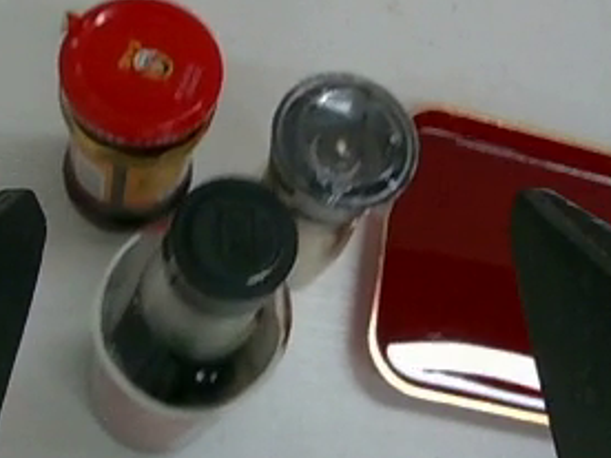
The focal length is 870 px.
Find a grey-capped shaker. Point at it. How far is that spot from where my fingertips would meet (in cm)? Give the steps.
Where the fingertips would meet: at (272, 210), depth ≈ 14.9 cm
Grey-capped shaker: at (339, 151), depth ≈ 35.3 cm
Ahead = object depth - fingertip depth = 35.3 - 14.9 = 20.4 cm
Right of the fingertips ≈ 2.1 cm
Down from the fingertips ≈ -0.1 cm
Distance = sqrt(ahead^2 + right^2 + down^2) = sqrt(20.4^2 + 2.1^2 + (-0.1)^2) = 20.5 cm
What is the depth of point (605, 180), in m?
0.532
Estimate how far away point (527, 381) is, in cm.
46.5
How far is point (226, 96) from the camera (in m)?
0.499
